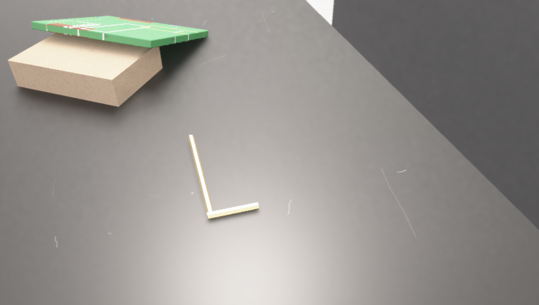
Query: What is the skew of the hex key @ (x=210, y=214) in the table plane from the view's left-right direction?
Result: Roughly 74 degrees
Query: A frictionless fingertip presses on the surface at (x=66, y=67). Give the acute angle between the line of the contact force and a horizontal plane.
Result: Roughly 90 degrees
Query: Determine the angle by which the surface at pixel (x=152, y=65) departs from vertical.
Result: Roughly 0 degrees
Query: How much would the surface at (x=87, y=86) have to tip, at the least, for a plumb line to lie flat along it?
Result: Roughly 0 degrees
